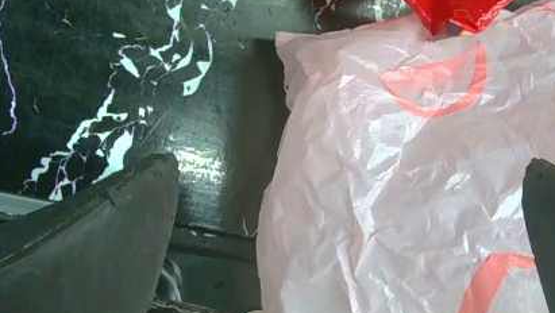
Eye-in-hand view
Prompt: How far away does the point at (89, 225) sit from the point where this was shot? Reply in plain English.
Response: The camera is 108mm from the point at (89, 225).

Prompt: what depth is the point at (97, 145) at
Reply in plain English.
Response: 322mm or so.

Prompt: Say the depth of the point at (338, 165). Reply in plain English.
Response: I'd estimate 233mm.

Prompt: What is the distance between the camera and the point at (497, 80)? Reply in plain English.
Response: Somewhere near 250mm.

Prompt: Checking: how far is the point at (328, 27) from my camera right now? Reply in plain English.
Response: It's 334mm away.

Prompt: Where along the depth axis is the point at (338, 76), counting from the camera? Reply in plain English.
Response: Its depth is about 235mm.

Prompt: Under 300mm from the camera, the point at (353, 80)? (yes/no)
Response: Yes.

